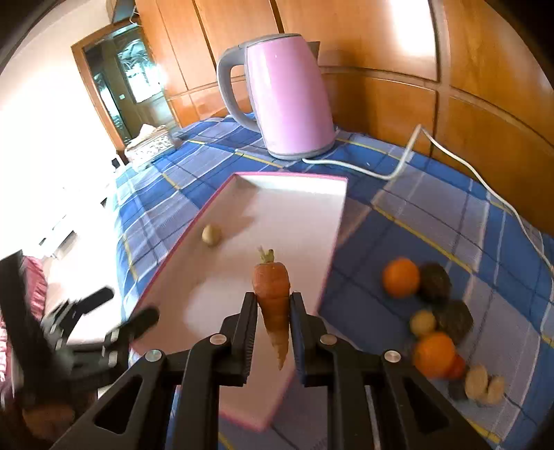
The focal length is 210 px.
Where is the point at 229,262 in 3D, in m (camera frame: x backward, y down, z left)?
(-0.249, 0.025, 0.052)

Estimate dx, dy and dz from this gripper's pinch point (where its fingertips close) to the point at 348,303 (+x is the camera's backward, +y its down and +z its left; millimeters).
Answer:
(-62, 23, -72)

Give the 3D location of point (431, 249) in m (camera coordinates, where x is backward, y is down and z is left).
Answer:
(-0.203, 0.009, -0.190)

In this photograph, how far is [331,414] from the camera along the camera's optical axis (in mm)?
46

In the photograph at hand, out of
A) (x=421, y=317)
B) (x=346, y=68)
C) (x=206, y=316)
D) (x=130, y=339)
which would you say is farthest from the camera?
(x=346, y=68)

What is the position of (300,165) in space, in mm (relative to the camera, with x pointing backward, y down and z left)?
(-358, -135, -49)

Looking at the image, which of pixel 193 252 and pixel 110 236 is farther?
pixel 110 236

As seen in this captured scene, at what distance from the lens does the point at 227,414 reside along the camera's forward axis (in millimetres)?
120

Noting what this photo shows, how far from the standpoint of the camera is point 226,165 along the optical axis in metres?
0.428

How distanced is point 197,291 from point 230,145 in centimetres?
41.4

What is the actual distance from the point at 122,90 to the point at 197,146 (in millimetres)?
3889

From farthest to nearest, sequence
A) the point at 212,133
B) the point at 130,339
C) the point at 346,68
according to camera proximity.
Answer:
the point at 212,133 > the point at 346,68 > the point at 130,339

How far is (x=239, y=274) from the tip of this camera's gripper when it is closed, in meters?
0.112

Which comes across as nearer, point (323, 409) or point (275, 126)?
point (323, 409)

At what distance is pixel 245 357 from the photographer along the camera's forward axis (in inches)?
2.75

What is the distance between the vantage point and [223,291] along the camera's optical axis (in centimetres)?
22.4

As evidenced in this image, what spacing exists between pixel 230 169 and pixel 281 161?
0.108 metres

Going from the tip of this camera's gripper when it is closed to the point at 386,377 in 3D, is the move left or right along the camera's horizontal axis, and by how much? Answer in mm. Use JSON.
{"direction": "right", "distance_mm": 37}

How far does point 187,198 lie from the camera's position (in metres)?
0.380

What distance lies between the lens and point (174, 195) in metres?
0.406

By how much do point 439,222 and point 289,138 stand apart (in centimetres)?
27.9

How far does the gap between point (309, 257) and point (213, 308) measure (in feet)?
0.385

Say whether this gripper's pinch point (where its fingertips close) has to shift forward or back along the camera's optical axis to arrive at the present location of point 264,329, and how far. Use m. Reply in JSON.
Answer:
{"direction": "forward", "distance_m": 0.058}

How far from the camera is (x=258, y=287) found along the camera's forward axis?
11.4 centimetres

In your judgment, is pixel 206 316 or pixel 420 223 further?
pixel 420 223

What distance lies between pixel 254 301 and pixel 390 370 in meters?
0.074

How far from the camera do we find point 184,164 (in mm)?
508
